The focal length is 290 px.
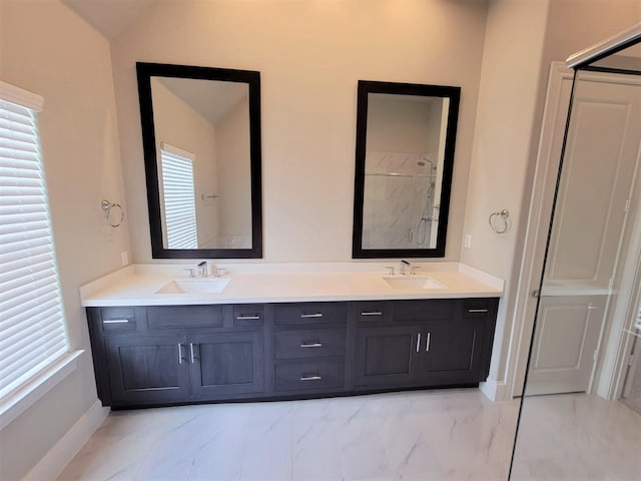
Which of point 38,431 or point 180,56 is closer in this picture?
point 38,431

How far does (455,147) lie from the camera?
2479 millimetres

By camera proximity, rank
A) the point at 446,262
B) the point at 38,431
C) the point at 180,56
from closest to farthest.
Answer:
the point at 38,431, the point at 180,56, the point at 446,262

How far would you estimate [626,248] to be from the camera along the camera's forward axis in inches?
79.0

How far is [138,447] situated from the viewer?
5.82 ft

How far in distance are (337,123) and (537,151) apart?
1444 millimetres

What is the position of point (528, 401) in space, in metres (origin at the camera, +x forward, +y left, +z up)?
(2.05, -1.49, -1.15)

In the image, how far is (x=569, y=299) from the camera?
212 cm

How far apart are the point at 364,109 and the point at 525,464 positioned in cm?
265

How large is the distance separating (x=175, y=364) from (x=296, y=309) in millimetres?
921

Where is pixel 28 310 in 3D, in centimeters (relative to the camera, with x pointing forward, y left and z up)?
(144, 147, -35)

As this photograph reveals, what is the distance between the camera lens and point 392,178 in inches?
97.7

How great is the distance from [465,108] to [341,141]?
3.62 ft

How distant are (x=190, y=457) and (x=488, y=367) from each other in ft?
7.28

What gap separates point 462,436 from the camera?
1907mm

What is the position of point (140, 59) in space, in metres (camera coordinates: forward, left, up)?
(2.10, 1.32, 1.33)

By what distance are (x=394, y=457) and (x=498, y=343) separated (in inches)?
45.9

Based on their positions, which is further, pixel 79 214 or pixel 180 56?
pixel 180 56

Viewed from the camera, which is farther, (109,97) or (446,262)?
(446,262)

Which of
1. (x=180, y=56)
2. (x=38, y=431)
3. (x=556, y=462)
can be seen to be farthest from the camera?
(x=180, y=56)

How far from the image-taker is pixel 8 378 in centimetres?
134

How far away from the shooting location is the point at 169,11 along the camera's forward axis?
2070 mm

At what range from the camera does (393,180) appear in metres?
2.49
